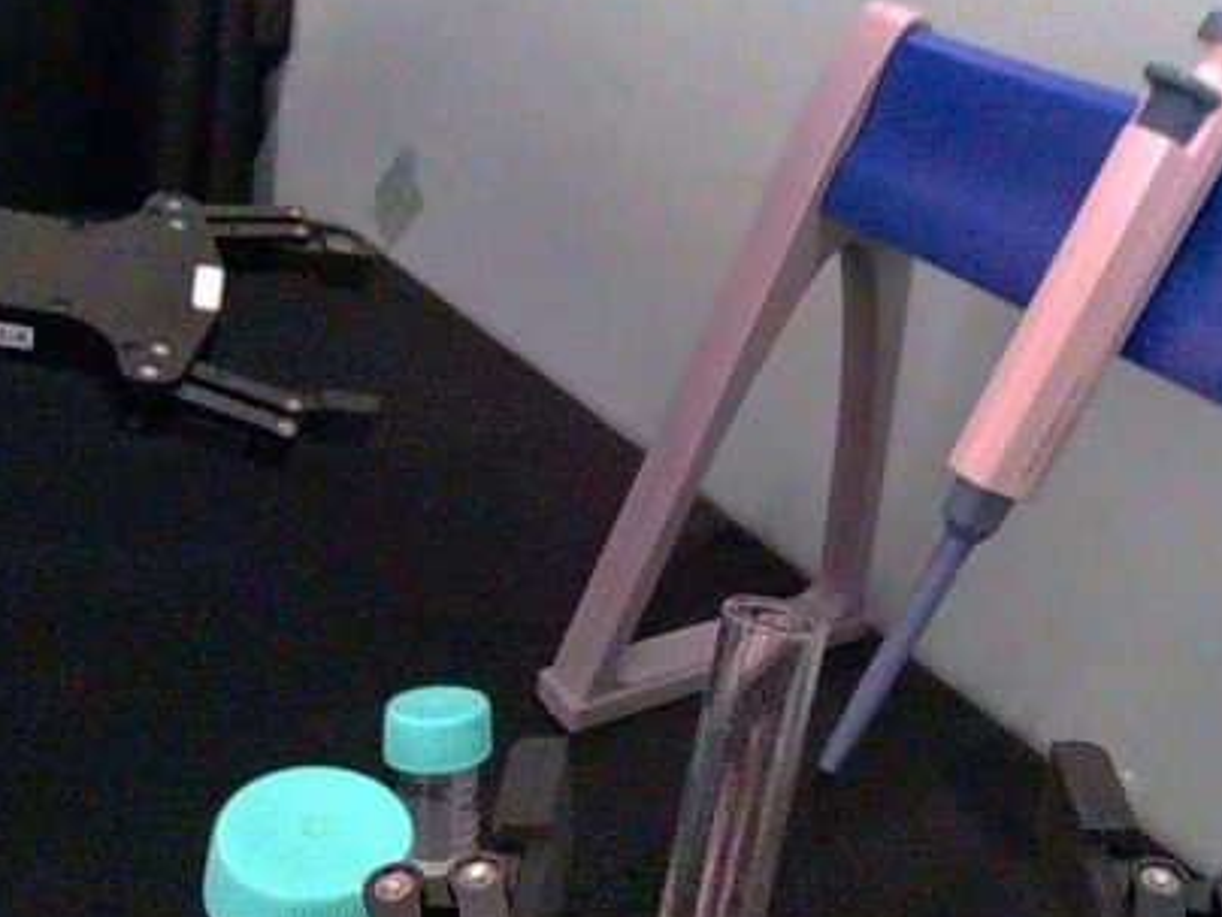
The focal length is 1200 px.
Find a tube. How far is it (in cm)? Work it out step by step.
Pixel: (727, 836)
Edge pixels: (680, 816), (783, 837)
Span in pixels = √((783 − 680)² + (837 − 816)²) = 105 px
Physical span ≈ 1.8 cm
Distance from the camera = focal length × physical span / span in pixels = 1200 × 1.8 / 105 = 20.6 cm
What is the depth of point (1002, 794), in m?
0.470
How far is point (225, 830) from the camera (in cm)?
20.2
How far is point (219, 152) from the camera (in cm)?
95.2
